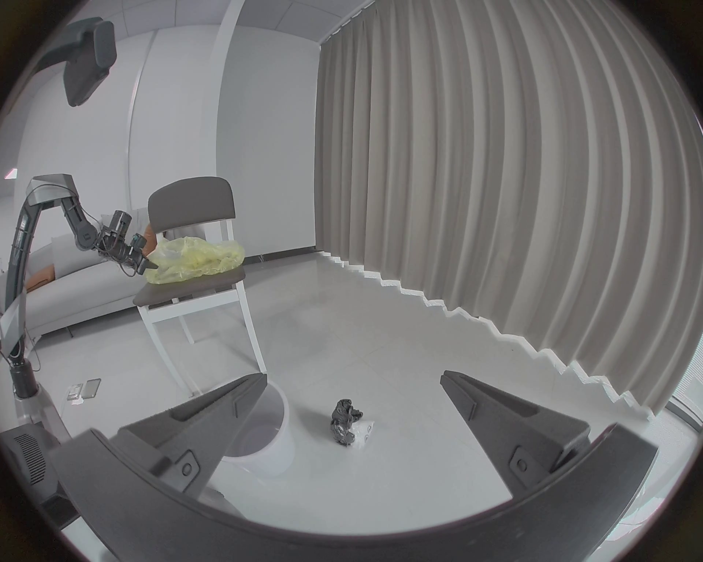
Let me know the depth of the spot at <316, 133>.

6.2 feet

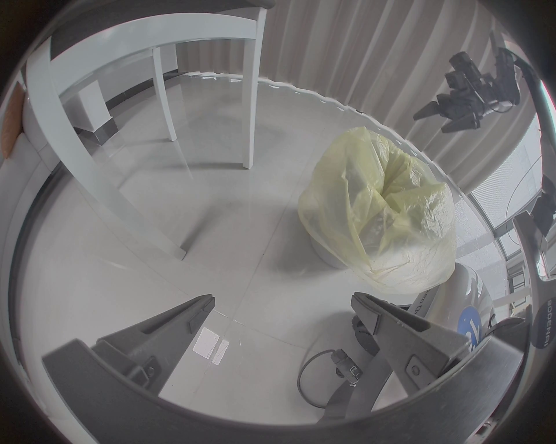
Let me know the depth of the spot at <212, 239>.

1.2 feet

